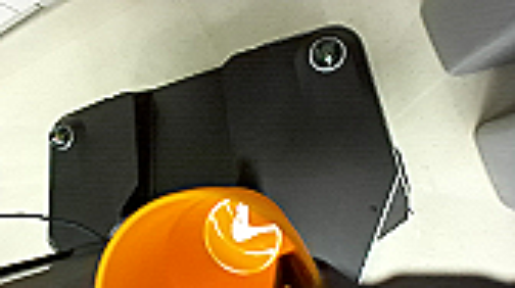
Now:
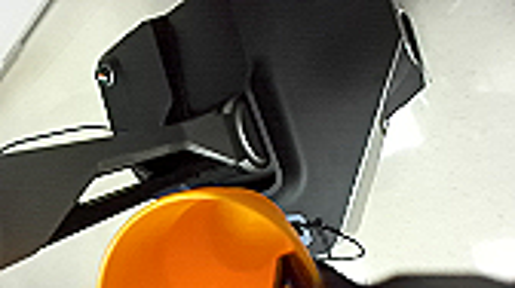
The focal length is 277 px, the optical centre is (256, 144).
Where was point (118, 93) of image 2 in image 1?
[70, 160]
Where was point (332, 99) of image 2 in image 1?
[325, 217]
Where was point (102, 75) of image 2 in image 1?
[58, 137]
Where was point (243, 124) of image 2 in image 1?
hidden
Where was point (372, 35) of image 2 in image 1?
[370, 159]
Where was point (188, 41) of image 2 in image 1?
[170, 120]
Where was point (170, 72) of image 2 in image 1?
[142, 148]
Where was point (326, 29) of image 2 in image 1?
[324, 143]
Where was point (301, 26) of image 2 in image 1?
[299, 135]
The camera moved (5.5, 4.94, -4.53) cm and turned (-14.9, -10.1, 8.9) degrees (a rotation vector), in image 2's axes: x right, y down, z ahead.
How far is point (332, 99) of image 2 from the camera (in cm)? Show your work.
Match in image 1: (325, 217)
Lens distortion: small
With the camera's turn undone = (325, 217) rotated by (14.9, 10.1, -8.9) degrees = (382, 130)
Disparity in x = 382 − 332 = 50 px
Pixels from centre = 382 − 256 = 126 px
Depth = (focal length × move right − pixels from centre × move ahead) ÷ disparity = (277 × 5.5 − 126 × (-4.53)) ÷ 50 = (1523.5 − (-570.78)) ÷ 50 = 2094.28 ÷ 50 = 41.9 cm
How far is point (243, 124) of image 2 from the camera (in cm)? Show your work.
Match in image 1: hidden, so can't triangulate
Estimated depth ≈ 41.9 cm
